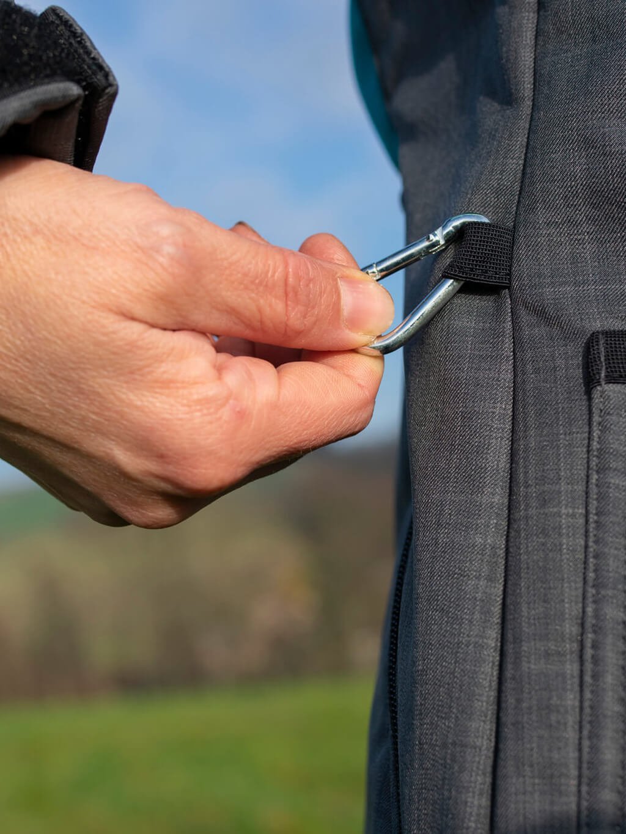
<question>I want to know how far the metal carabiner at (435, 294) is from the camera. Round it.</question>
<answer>28 cm or so.</answer>
